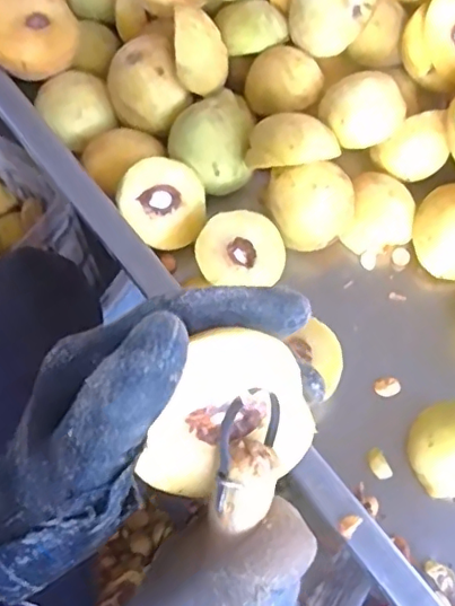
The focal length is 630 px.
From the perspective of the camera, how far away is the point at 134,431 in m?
0.201

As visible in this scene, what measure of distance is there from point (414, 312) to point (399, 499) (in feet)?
0.462

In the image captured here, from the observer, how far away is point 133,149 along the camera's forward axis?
0.490 meters

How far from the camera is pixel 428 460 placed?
1.298 feet

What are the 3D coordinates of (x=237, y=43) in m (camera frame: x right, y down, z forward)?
(0.009, -0.195, 0.508)

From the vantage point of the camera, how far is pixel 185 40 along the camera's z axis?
0.475 meters

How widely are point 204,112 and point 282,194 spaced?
0.288 ft

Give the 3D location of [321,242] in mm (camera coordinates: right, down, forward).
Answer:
(70, -43, 470)

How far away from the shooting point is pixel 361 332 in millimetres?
452

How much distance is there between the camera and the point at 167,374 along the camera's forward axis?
0.197 m

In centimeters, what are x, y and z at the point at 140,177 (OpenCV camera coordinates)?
(-6.1, -8.6, 46.4)

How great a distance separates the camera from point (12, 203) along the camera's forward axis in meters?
0.769

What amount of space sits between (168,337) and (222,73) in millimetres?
351

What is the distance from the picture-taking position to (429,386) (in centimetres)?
43.2

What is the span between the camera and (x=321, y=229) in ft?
1.529

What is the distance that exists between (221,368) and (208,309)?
0.022 m
